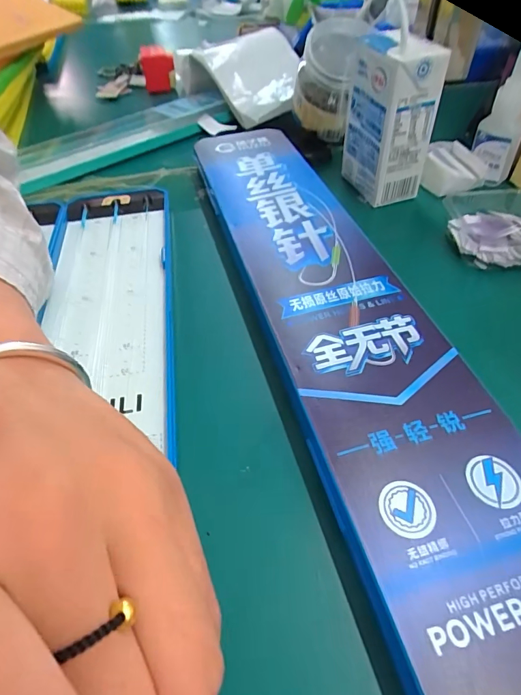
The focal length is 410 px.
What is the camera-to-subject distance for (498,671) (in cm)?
12.7

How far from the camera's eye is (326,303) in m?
0.241

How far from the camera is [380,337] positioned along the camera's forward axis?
0.222 metres

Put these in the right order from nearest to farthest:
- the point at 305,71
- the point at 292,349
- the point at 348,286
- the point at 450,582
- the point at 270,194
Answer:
1. the point at 450,582
2. the point at 292,349
3. the point at 348,286
4. the point at 270,194
5. the point at 305,71

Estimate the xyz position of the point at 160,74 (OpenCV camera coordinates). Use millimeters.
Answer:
(-147, -401, 606)

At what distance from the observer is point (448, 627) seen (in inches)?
5.34

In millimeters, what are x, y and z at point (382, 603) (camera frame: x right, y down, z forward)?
(42, 89, 143)

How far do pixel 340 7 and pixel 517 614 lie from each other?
0.721 meters

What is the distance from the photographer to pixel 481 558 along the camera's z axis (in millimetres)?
148

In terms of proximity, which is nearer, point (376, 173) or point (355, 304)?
point (355, 304)

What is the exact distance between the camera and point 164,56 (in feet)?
1.830

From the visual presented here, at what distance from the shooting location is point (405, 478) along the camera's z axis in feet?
0.553

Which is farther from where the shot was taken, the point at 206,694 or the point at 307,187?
the point at 307,187

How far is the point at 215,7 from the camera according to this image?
3.237 feet

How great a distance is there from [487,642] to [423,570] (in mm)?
26

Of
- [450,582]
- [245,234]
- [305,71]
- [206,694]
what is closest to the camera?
[206,694]

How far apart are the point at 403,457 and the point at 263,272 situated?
0.141m

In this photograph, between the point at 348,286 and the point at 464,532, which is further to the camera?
the point at 348,286

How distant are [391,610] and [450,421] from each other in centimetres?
8.3

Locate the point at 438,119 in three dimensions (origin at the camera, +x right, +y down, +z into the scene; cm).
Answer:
(16.3, -20.8, 37.8)

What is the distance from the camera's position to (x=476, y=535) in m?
0.154

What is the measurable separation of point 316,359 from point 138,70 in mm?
630

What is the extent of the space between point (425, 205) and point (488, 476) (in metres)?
0.295
